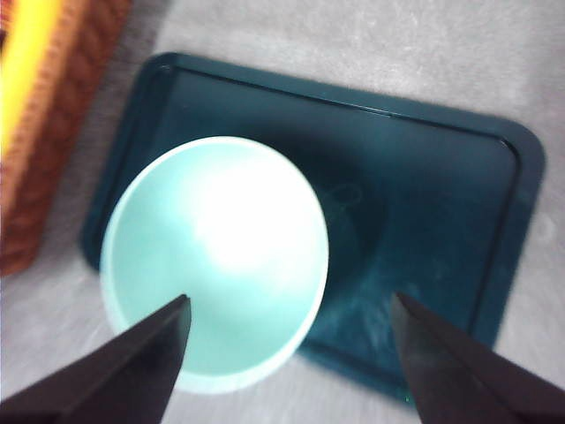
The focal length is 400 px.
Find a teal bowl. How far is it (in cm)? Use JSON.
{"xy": [218, 224], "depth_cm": 25.2}
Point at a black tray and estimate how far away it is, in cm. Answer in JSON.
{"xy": [426, 187], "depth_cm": 22.7}
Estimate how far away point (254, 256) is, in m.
0.25
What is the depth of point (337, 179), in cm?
24.2
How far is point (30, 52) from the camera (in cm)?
25.8
